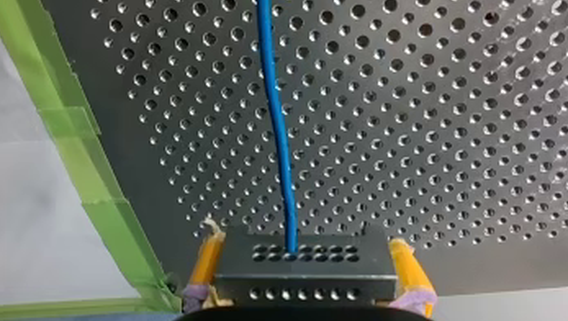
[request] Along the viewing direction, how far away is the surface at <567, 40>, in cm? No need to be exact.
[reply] 30 cm.
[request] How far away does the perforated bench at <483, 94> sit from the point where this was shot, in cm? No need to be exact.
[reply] 32 cm.
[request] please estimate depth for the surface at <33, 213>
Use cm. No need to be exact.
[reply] 44 cm.
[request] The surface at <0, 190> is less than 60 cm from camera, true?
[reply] Yes.
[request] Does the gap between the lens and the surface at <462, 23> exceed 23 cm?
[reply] Yes.
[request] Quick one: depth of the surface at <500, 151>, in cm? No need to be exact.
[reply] 34 cm.
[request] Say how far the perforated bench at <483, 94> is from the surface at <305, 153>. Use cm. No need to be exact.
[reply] 13 cm.
